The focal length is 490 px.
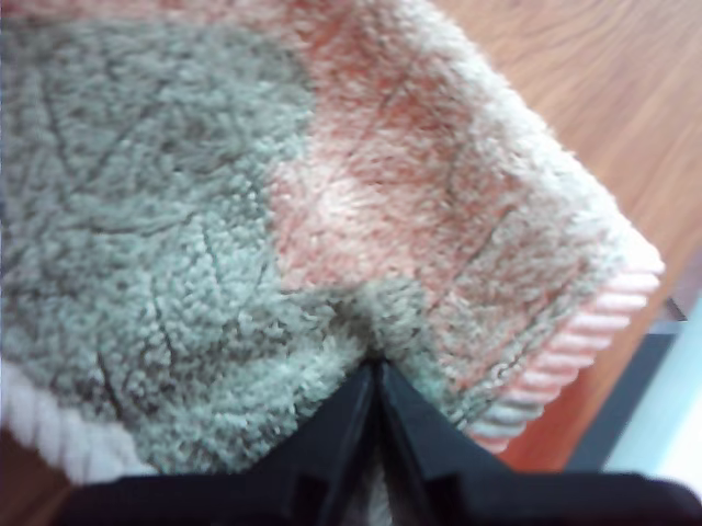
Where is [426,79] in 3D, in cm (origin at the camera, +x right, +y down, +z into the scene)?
(1.8, -5.0, 13.1)

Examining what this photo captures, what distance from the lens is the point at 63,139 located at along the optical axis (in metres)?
0.112

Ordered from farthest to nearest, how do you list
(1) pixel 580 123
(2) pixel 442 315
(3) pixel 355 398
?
(1) pixel 580 123 > (2) pixel 442 315 > (3) pixel 355 398

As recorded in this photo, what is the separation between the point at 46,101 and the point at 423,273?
3.82 inches

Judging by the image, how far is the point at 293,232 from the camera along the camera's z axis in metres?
0.124

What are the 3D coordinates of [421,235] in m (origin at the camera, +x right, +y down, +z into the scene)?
(0.017, -0.009, 0.132)

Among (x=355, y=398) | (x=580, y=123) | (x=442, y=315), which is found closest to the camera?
(x=355, y=398)

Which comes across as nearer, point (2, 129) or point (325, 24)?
point (2, 129)

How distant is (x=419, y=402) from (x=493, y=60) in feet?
0.327

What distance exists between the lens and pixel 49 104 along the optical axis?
0.365 ft

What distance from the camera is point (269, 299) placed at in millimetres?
120

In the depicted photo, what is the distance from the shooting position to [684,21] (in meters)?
0.165

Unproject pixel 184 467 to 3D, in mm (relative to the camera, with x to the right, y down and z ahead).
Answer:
(-39, 45, 113)

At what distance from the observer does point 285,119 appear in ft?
0.415

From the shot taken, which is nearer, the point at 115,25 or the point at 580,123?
the point at 115,25

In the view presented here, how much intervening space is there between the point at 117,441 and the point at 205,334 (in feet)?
0.096

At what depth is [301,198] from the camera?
0.125m

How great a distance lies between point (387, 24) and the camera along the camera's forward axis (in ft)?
0.429

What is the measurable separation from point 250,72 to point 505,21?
2.99 inches

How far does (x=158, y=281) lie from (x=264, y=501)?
0.074m

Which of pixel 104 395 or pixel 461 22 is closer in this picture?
pixel 104 395

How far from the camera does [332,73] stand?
13.2 cm

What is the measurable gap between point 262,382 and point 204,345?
0.016 metres
